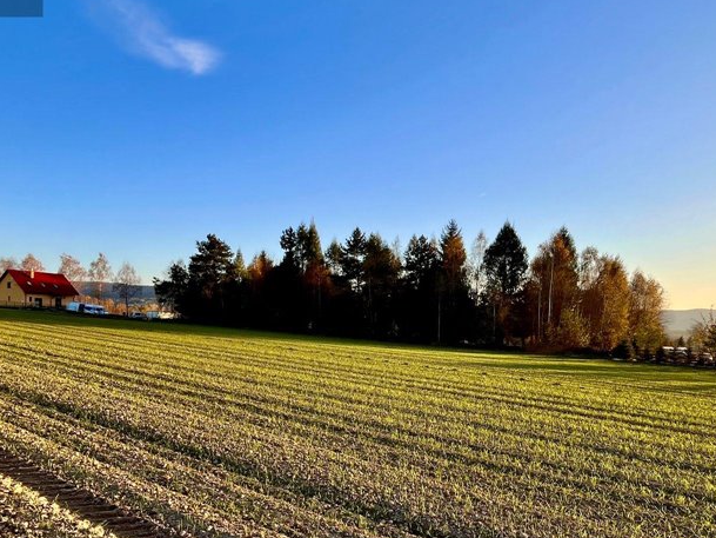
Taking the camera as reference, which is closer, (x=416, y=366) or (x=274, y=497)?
(x=274, y=497)

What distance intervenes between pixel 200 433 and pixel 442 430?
205 inches

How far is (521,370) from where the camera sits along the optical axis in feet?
88.9

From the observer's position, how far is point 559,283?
161 feet

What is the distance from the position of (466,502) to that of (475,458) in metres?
2.34

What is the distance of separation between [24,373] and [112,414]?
6.86 m

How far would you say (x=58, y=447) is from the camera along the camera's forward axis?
8302 millimetres

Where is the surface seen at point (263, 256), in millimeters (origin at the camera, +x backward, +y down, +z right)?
(-70297, -1212, -12602)

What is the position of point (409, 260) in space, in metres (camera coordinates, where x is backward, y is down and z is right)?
(-56.27, -0.54, 6.00)

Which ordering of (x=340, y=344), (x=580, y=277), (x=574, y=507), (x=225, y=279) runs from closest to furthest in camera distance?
(x=574, y=507), (x=340, y=344), (x=580, y=277), (x=225, y=279)

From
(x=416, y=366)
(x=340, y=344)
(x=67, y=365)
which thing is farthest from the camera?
(x=340, y=344)

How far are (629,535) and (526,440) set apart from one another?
186 inches

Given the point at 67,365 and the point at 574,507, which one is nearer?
the point at 574,507

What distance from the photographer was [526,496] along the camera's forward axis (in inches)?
270

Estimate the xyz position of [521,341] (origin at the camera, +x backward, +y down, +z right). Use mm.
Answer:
(-50861, 7904, 17289)

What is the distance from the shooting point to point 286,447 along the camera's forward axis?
352 inches

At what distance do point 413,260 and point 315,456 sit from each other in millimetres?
48187

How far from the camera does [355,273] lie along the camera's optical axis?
191 feet

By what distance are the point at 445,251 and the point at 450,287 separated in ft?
14.7

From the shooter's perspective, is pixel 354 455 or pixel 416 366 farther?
pixel 416 366

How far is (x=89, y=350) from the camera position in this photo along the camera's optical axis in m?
24.7

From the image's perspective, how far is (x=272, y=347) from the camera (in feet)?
106

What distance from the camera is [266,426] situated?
10.6 m
